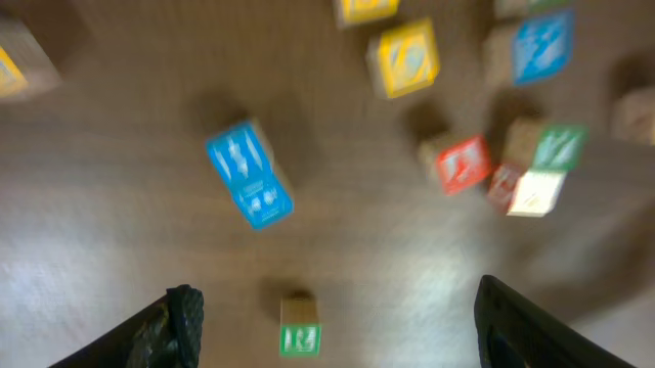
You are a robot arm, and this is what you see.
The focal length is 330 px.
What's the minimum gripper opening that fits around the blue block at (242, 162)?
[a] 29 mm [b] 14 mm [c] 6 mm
a

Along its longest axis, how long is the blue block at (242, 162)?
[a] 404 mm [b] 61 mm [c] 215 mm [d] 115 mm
b

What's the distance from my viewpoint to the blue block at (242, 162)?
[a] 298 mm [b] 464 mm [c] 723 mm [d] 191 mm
d

